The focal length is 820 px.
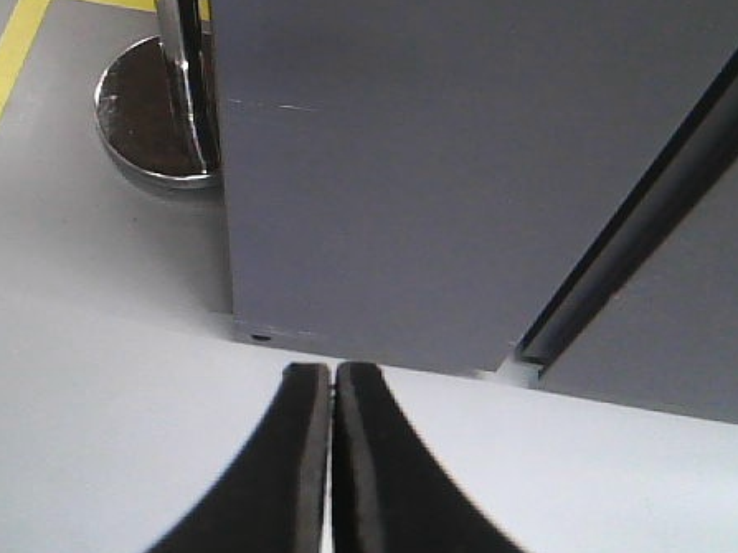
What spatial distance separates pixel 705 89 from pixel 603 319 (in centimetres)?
47.7

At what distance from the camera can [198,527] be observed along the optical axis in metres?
0.074

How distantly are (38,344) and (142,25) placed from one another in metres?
0.642

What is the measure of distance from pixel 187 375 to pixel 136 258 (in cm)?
19.2

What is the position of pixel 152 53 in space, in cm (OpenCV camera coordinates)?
(-37.3, -38.6, 136.7)

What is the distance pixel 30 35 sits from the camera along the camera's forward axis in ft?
4.570

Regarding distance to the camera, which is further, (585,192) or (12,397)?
(12,397)

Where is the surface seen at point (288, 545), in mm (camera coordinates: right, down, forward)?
(-7, 23, 73)

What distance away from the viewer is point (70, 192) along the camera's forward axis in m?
0.898

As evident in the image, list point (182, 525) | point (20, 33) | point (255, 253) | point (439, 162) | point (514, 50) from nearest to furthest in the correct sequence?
1. point (182, 525)
2. point (514, 50)
3. point (439, 162)
4. point (255, 253)
5. point (20, 33)

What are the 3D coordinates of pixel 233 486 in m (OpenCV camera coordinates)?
(-0.013, 0.021, 0.081)

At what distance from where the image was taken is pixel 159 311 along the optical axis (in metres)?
1.247

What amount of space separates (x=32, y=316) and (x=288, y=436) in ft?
3.373

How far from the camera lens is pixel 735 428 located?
1.221m

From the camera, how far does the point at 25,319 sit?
1022mm

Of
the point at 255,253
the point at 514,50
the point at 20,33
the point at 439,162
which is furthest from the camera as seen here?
the point at 20,33

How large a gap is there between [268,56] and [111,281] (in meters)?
0.605

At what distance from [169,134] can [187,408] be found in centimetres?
47.0

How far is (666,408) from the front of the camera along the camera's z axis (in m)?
1.219

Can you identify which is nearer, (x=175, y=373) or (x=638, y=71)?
(x=638, y=71)

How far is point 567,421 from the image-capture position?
1.248 metres

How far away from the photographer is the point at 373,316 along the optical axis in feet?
3.677

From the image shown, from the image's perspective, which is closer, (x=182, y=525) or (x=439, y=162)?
(x=182, y=525)
